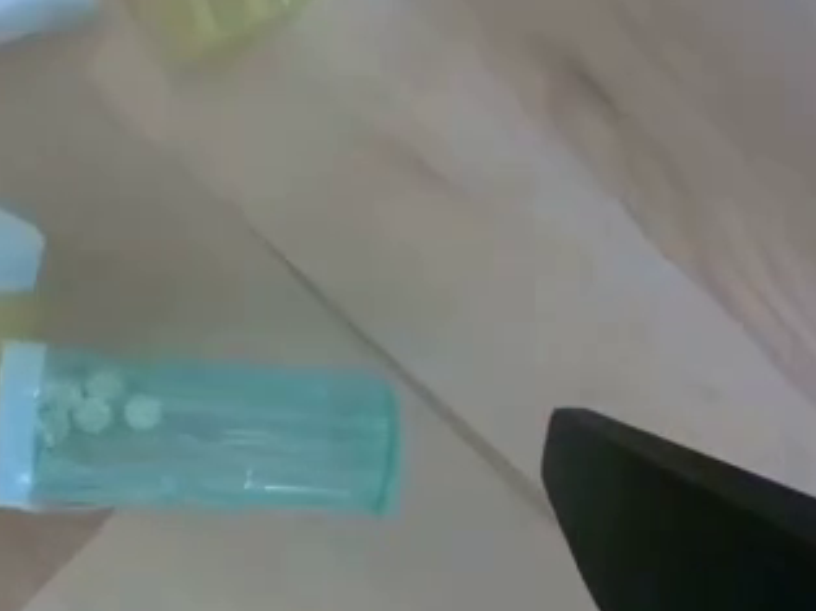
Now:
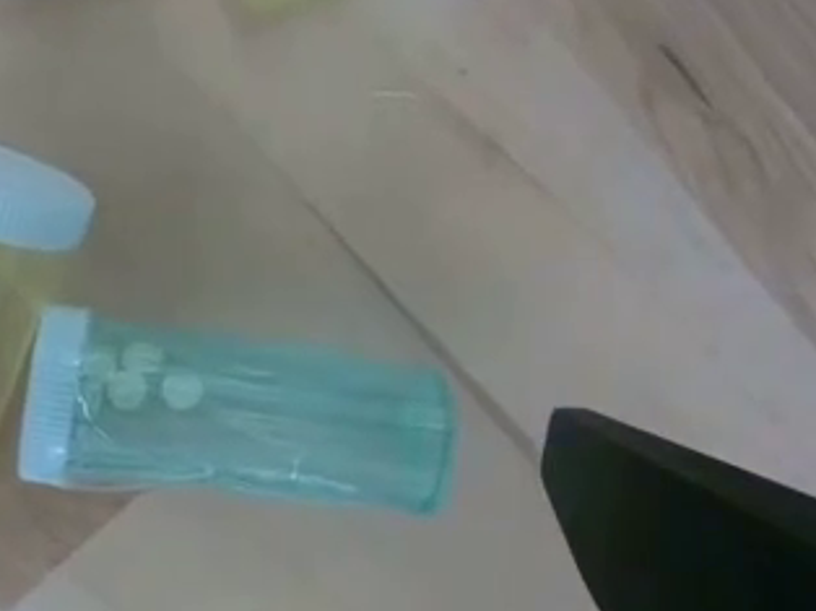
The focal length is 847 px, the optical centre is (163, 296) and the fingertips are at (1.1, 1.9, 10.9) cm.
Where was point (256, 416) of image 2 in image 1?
[214, 433]
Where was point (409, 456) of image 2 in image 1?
[359, 462]
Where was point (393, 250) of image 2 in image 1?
[335, 269]
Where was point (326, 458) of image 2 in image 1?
[281, 468]
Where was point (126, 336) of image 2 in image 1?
[88, 366]
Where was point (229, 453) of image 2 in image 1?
[191, 469]
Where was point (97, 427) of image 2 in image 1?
[62, 453]
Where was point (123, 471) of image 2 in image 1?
[89, 492]
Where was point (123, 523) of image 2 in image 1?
[99, 543]
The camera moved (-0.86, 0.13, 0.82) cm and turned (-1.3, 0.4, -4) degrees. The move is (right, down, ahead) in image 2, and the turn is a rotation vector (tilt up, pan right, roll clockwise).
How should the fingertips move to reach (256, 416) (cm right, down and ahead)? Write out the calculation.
In image 1: (214, 433)
Lens distortion: small
Without the rotation = (214, 433) rotated by (1.3, -0.4, 4) degrees = (199, 416)
Disparity in x = 199 - 256 = -57 px
Pixels from centre = 199 - 163 = 36 px
Depth = (focal length * move right - pixels from centre * move ahead) / disparity = (847 * (-0.86) - 36 * 0.82) / (-57) = (-728.42 - 29.52) / (-57) = -757.94 / (-57) = 13.3 cm
Right of the camera = (x - centre x) * depth / focal length = (256 - 163) * 13.3 / 847 = 1.5 cm
Down from the camera = (y - centre y) * depth / focal length = (416 - 296) * 13.3 / 847 = 1.9 cm
From the fingertips = (right, down, depth) - fingertips = (1.5, 1.9, 13.3) - (1.1, 1.9, 10.9) = (0.4, 0.0, 2.4) cm
Between the fingers? no
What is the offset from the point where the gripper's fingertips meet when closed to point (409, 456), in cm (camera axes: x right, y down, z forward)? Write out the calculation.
In image 1: (359, 462)
Lens distortion: small
Without the rotation = (359, 462) rotated by (1.3, -0.4, 4) degrees = (341, 455)
Disparity in x = 341 - 409 = -68 px
Pixels from centre = 341 - 163 = 178 px
Depth = (focal length * move right - pixels from centre * move ahead) / disparity = (847 * (-0.86) - 178 * 0.82) / (-68) = (-728.42 - 145.96) / (-68) = -874.38 / (-68) = 12.9 cm
Right of the camera = (x - centre x) * depth / focal length = (409 - 163) * 12.9 / 847 = 3.7 cm
Down from the camera = (y - centre y) * depth / focal length = (456 - 296) * 12.9 / 847 = 2.4 cm
From the fingertips = (right, down, depth) - fingertips = (3.7, 2.4, 12.9) - (1.1, 1.9, 10.9) = (2.6, 0.5, 2.0) cm
Between the fingers? no
